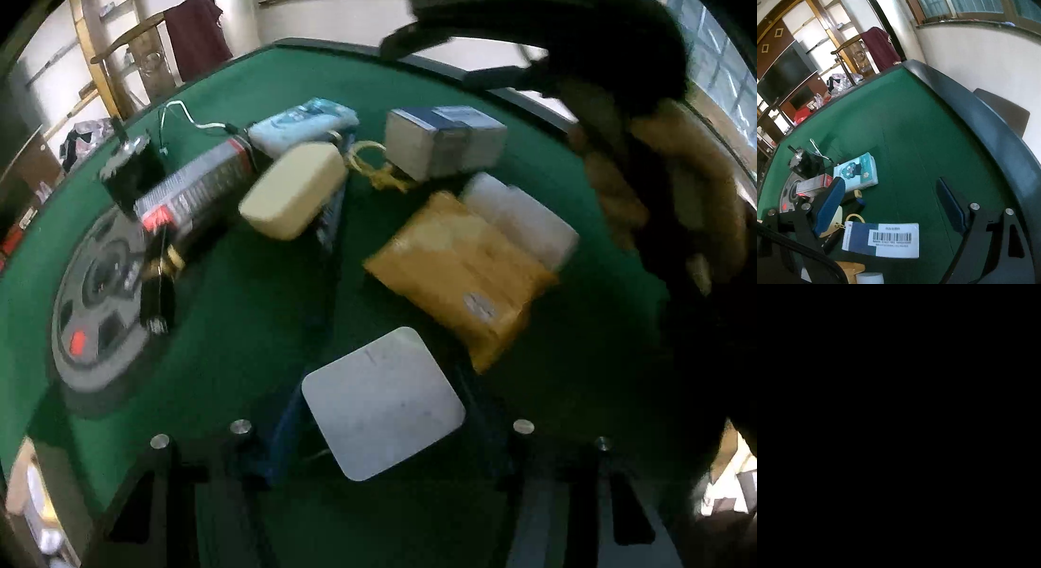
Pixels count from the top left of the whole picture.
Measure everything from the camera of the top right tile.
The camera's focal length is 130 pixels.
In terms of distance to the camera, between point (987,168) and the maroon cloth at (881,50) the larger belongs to the maroon cloth at (881,50).
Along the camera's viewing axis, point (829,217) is 7 centimeters out.
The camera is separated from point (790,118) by 188 centimeters.
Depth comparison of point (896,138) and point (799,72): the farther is point (799,72).
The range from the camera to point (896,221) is 15 centimeters.
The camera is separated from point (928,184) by 16 centimeters.
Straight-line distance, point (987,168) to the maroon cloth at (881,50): 104 centimeters.
